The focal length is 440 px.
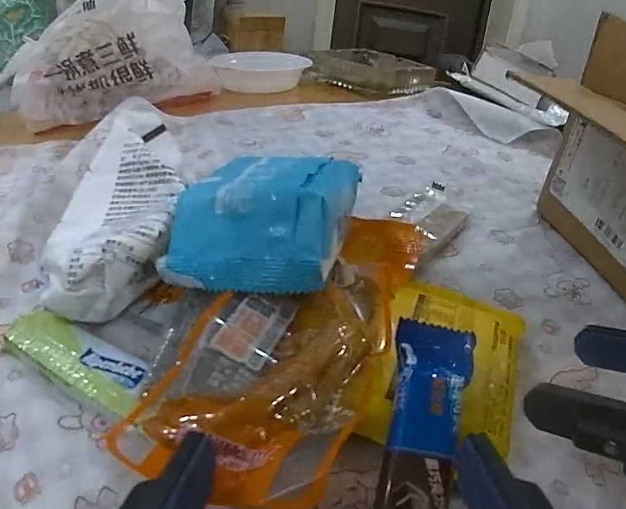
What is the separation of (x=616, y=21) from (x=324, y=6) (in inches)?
65.96

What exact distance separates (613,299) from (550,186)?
4.15 inches

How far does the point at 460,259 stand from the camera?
259mm

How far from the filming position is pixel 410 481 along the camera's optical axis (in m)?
0.115

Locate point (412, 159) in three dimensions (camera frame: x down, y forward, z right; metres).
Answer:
(-0.089, 0.386, 0.089)

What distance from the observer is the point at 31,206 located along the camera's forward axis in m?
0.248

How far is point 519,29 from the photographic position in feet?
6.131

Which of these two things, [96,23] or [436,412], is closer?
[436,412]

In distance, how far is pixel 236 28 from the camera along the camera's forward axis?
989 mm

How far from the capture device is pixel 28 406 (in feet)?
0.483

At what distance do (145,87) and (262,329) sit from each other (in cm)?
37.9

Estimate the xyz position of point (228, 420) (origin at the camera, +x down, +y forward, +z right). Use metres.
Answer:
(0.051, 0.128, -0.027)

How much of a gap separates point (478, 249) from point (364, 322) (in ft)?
0.458

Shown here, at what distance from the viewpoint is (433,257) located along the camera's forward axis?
0.257 m

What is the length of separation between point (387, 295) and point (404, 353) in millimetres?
45

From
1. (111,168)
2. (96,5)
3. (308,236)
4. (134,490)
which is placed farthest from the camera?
(96,5)

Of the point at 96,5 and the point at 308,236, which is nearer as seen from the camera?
the point at 308,236

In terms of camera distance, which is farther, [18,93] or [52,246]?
[18,93]

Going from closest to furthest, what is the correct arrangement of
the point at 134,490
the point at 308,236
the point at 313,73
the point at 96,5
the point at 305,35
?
the point at 134,490 → the point at 308,236 → the point at 96,5 → the point at 313,73 → the point at 305,35

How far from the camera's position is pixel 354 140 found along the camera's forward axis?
41.3 centimetres

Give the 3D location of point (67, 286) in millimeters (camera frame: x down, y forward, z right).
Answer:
(10, 164, -105)

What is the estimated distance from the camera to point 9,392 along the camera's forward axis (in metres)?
0.152

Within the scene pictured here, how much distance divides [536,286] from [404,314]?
0.377ft
